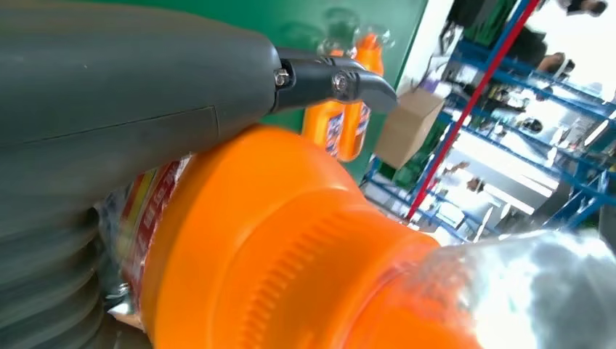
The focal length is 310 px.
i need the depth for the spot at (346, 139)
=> 0.659 metres.
